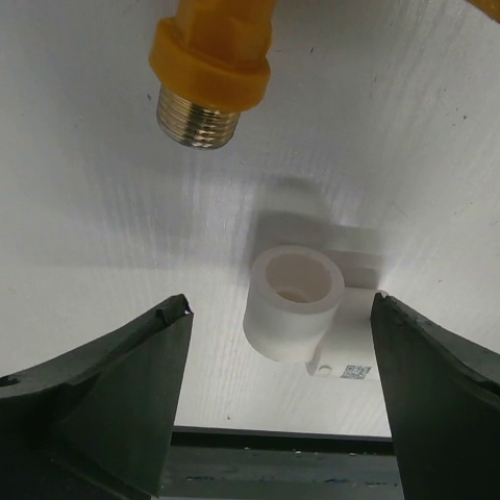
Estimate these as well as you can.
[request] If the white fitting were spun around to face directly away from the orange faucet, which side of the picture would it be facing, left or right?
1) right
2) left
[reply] 1
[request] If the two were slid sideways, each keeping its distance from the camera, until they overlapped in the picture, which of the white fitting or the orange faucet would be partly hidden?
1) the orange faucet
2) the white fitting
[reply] 2
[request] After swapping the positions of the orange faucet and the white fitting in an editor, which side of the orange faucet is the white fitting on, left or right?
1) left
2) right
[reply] 1
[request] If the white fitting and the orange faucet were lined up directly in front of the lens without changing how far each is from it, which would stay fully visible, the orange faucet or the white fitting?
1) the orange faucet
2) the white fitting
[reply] 1
